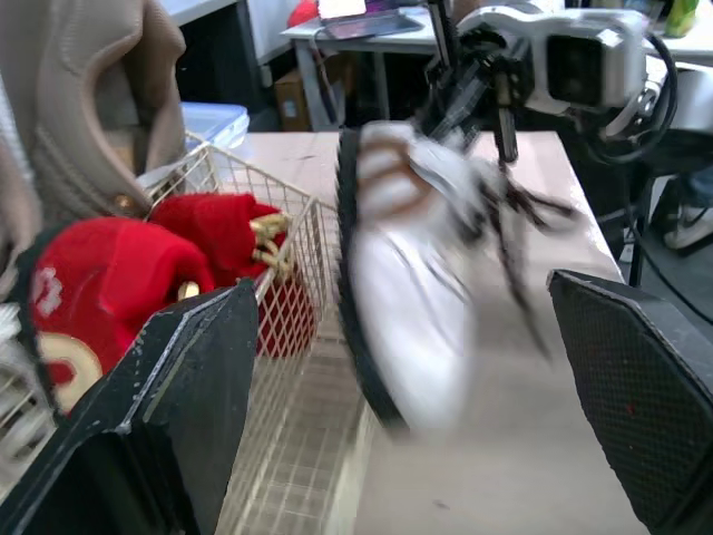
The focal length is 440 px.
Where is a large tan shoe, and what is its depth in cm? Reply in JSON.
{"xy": [90, 66], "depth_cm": 19.7}
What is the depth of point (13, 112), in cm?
20.9
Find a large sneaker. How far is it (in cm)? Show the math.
Location: (409, 190)
Edges: (380, 420), (426, 138)
Size in pixels = sqrt((426 - 380)^2 + (420 - 138)^2) = 286 px
Actual size ≈ 12.3 cm
Depth = focal length * actual size / size in pixels = 440 * 12.3 / 286 = 18.9 cm
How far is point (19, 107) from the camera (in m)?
0.207
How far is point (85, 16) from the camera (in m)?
0.188
